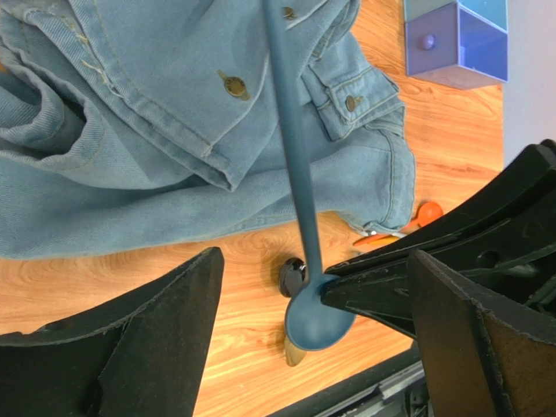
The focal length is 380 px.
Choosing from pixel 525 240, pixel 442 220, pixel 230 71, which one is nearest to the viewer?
pixel 525 240

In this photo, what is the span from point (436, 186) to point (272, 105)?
340 mm

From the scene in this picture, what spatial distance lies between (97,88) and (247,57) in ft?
0.384

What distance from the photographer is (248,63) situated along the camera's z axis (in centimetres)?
31.1

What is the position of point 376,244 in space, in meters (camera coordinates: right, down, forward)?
(0.124, 0.045, 0.461)

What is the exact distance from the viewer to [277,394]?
369mm

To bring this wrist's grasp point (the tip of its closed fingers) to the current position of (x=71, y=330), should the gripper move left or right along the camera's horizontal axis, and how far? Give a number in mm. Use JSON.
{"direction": "left", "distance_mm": 53}

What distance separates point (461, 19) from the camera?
0.480m

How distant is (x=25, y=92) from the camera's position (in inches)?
9.44

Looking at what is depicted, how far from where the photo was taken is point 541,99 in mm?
693

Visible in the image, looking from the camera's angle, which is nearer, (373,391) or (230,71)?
(230,71)

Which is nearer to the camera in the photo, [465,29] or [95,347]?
[95,347]

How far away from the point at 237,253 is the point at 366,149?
172mm

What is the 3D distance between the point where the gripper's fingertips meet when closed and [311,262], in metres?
0.036

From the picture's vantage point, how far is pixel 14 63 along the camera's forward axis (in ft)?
0.754

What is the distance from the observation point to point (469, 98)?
2.018 ft

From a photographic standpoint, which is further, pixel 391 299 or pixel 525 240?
pixel 391 299

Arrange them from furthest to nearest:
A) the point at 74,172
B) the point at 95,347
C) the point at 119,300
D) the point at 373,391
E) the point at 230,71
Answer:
the point at 373,391
the point at 230,71
the point at 74,172
the point at 119,300
the point at 95,347

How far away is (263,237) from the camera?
0.362 m

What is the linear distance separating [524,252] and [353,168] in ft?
0.845

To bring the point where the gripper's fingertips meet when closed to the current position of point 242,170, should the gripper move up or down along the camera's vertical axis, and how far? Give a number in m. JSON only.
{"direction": "up", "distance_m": 0.050}

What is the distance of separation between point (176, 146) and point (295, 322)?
16.5 centimetres

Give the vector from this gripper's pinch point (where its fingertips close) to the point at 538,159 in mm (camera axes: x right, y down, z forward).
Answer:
(96, -41, 0)

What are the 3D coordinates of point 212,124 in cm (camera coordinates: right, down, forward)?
(-4.8, -6.2, 28.7)

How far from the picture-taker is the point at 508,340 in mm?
66

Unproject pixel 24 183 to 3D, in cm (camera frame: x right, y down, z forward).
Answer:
(-15.2, -1.5, 24.2)

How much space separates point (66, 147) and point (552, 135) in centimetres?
80.6
